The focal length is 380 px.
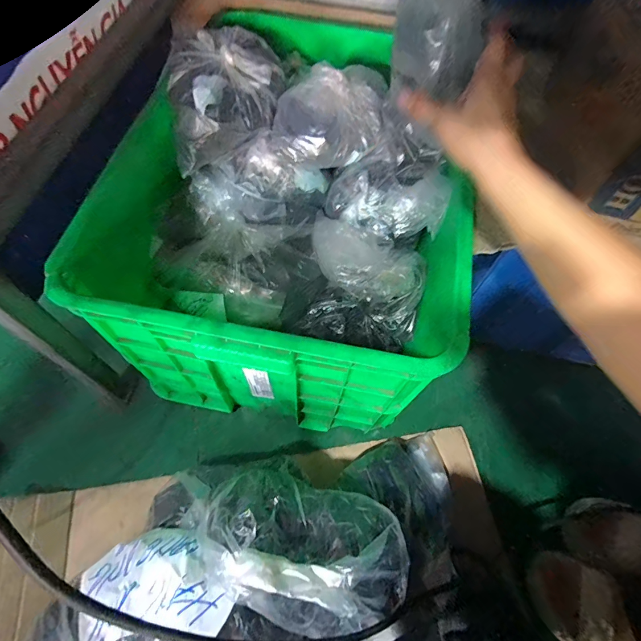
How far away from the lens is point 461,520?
0.534m

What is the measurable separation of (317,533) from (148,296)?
1.192 ft

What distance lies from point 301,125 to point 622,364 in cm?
45.5

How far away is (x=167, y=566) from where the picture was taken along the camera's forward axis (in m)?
0.372

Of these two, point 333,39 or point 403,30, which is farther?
point 333,39

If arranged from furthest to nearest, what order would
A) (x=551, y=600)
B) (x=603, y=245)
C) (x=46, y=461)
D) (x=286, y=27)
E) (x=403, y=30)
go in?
(x=286, y=27)
(x=46, y=461)
(x=551, y=600)
(x=403, y=30)
(x=603, y=245)

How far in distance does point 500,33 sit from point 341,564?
1.601 ft

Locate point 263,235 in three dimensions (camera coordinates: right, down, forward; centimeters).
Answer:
(-8.2, -12.2, 53.6)

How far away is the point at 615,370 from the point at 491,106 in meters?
0.232

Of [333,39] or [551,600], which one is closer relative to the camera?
[551,600]

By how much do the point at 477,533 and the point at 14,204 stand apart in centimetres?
68.5

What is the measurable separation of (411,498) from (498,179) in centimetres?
38.1

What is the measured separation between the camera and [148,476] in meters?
0.573

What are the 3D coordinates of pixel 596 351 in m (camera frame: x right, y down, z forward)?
(0.216, 0.024, 0.293)

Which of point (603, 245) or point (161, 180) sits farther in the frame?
point (161, 180)

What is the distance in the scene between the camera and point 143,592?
14.41 inches

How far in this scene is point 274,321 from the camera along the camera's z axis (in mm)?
558

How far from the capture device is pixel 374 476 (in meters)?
0.484

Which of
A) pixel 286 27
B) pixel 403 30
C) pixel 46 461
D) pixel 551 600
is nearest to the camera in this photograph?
pixel 403 30

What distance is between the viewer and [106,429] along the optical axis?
57.7 centimetres

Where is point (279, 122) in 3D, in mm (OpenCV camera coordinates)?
(-58, -278, 527)

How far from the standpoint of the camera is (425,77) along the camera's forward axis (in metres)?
0.417

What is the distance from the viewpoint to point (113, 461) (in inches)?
22.35
